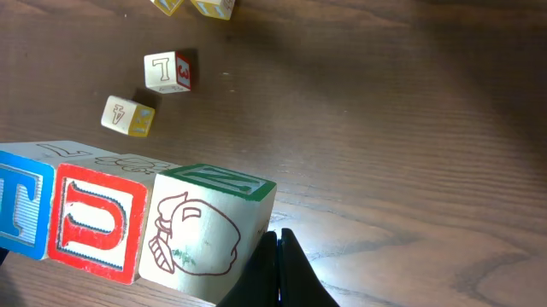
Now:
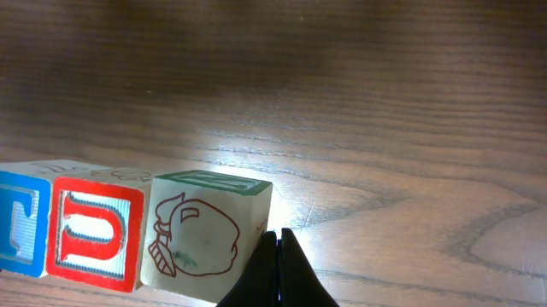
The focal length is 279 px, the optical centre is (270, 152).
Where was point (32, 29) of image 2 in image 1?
[178, 109]
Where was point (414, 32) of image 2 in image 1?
[421, 123]
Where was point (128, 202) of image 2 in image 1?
moved
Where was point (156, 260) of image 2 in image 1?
moved
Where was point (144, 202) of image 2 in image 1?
moved
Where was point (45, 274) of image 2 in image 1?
moved
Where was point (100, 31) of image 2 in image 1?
[217, 112]
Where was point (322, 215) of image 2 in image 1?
[355, 246]
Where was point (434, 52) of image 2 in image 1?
[435, 136]
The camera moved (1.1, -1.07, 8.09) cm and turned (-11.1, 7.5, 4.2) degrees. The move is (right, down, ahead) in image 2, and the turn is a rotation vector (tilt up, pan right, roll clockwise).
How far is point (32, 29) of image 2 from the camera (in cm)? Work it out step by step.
Match in image 1: (178, 109)
Lens distortion: small
With the camera's turn undone = (178, 109) rotated by (11.1, -7.5, -4.2) degrees = (124, 56)
Parallax in x = 124 - 32 = 92 px
Pixels from centre = 124 - 270 = -146 px
Depth = (focal length × move right - pixels from centre × move ahead) / parallax = (279 × 1.1 - (-146) × 8.09) / 92 = (306.9 - (-1181.14)) / 92 = 1488.04 / 92 = 16.2 cm
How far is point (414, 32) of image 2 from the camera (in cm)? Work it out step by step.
Match in image 1: (421, 123)
Lens distortion: small
With the camera's turn undone = (421, 123) rotated by (11.1, -7.5, -4.2) degrees = (377, 60)
Parallax in x = 377 - 414 = -37 px
Pixels from centre = 377 - 270 = 107 px
Depth = (focal length × move right - pixels from centre × move ahead) / parallax = (279 × 1.1 - 107 × 8.09) / (-37) = (306.9 - 865.63) / (-37) = -558.73 / (-37) = 15.1 cm
